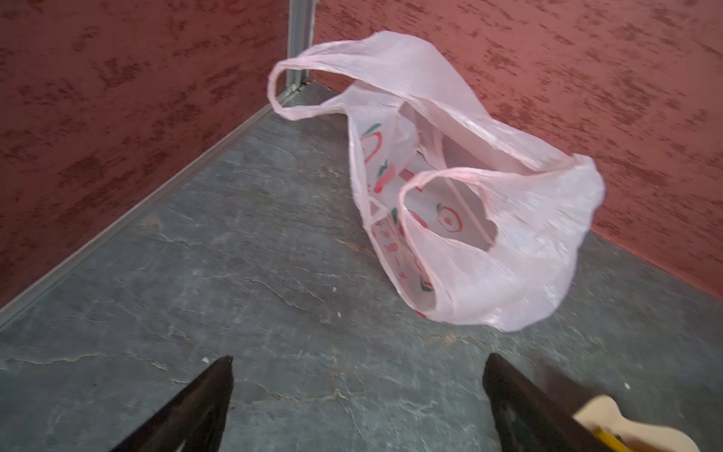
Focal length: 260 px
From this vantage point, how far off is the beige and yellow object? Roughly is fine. 260 mm
